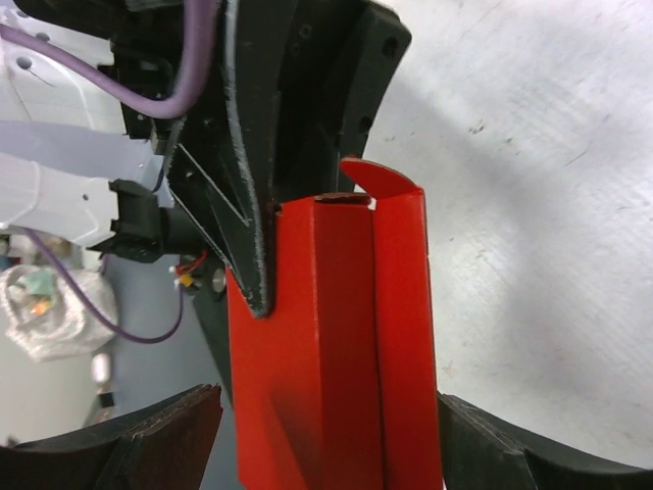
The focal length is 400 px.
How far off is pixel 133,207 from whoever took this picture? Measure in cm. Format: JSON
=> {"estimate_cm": 46}
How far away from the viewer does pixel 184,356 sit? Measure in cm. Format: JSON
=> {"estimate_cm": 58}
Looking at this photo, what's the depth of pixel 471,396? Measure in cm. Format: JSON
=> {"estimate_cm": 27}
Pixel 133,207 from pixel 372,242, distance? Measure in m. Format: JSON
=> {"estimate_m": 0.40}
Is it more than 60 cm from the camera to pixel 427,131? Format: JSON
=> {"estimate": false}
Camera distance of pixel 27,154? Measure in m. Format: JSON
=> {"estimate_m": 0.66}
